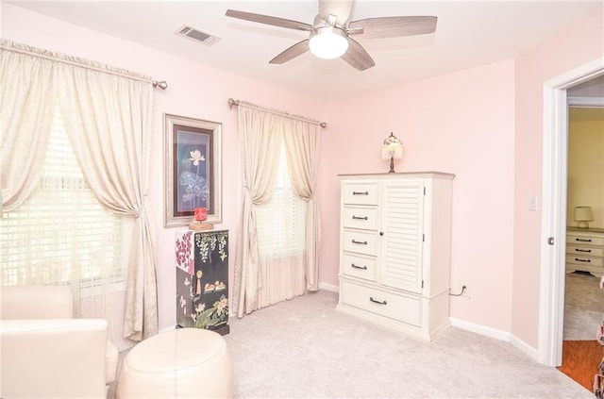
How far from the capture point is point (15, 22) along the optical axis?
204cm

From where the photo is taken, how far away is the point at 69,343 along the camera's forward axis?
1.28 meters

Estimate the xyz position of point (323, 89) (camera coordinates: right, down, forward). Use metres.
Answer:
(0.25, -1.28, 3.66)

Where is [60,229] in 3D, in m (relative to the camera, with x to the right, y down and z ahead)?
(-1.67, 0.21, 2.19)

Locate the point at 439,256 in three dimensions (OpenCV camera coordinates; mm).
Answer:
(1268, 523, 2920)

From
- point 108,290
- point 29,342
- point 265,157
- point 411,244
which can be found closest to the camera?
point 29,342

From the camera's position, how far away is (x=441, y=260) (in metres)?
2.95

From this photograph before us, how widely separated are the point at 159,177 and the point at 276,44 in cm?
149

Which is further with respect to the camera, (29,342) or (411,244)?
(411,244)

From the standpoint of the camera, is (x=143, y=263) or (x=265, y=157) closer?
(x=143, y=263)

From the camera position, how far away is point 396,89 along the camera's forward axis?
138 inches

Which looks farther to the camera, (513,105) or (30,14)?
(513,105)

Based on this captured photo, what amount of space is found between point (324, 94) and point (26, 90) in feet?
9.32

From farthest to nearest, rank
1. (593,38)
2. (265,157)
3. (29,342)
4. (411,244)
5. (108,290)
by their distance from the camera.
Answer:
(265,157)
(411,244)
(108,290)
(593,38)
(29,342)

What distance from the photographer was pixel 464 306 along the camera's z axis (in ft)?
9.91

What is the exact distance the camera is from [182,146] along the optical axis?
2842mm

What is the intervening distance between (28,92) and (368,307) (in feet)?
10.5

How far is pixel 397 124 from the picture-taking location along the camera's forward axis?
11.5 feet

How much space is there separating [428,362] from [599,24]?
2504mm

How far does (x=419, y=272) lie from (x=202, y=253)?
74.7 inches

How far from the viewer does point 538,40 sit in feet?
7.88

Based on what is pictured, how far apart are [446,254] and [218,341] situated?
226cm

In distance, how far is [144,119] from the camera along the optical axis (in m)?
2.53
